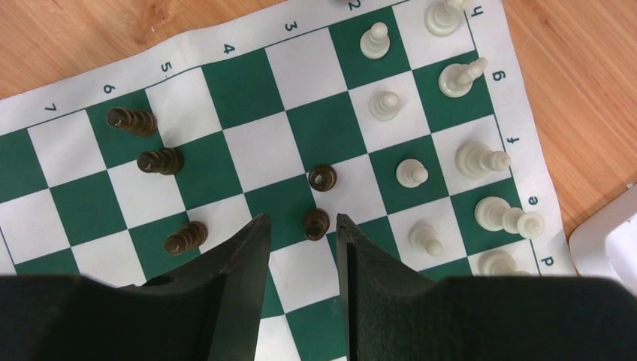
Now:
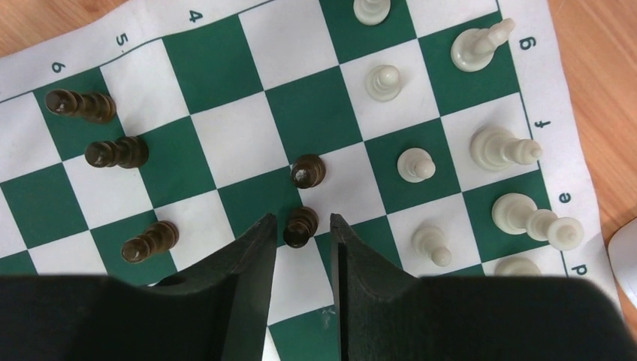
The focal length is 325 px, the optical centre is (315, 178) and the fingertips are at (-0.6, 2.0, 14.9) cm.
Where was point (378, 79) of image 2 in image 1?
[381, 102]
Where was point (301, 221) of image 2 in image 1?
[318, 218]
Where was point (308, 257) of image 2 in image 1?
[318, 254]
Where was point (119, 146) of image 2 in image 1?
[163, 155]
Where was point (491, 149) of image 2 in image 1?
[472, 160]
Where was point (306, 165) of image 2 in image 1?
[323, 171]
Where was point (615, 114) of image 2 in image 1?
[570, 133]
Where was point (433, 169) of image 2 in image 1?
[426, 176]
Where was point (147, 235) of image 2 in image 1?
[184, 231]
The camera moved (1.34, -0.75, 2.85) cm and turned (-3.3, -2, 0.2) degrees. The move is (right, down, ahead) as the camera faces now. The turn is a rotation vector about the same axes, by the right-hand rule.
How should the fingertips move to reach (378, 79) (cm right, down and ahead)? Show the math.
In image 1: (381, 102)
Lens distortion: small
With the camera's turn undone = (381, 102) rotated by (3.3, 2, -0.2) degrees = (394, 81)
Parallax in x = 394 - 378 = 16 px
Pixels from centre = 394 - 315 = 79 px
Depth = (focal length * move right - pixels from centre * move ahead) / parallax = (325 * 1.34 - 79 * 2.85) / 16 = (435.5 - 225.15) / 16 = 210.35 / 16 = 13.1 cm
Right of the camera = (x - centre x) * depth / focal length = (378 - 315) * 13.1 / 325 = 2.5 cm
Down from the camera = (y - centre y) * depth / focal length = (79 - 178) * 13.1 / 325 = -4.0 cm
From the fingertips = (right, down, depth) - fingertips = (2.5, -4.0, 13.1) - (-0.6, 2.0, 14.9) = (3.1, -6.0, -1.8) cm
Would the fingertips close on that exact spot? no
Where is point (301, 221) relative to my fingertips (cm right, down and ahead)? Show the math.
In image 1: (318, 218)
Lens distortion: small
With the camera's turn undone = (318, 218) rotated by (3.3, 2, -0.2) degrees = (329, 199)
Parallax in x = 329 - 301 = 28 px
Pixels from centre = 329 - 315 = 14 px
Depth = (focal length * move right - pixels from centre * move ahead) / parallax = (325 * 1.34 - 14 * 2.85) / 28 = (435.5 - 39.9) / 28 = 395.6 / 28 = 14.1 cm
Right of the camera = (x - centre x) * depth / focal length = (301 - 315) * 14.1 / 325 = -0.6 cm
Down from the camera = (y - centre y) * depth / focal length = (221 - 178) * 14.1 / 325 = 1.9 cm
From the fingertips = (right, down, depth) - fingertips = (-0.6, 1.9, 14.1) - (-0.6, 2.0, 14.9) = (0.0, -0.1, -0.8) cm
Would the fingertips close on that exact spot? yes
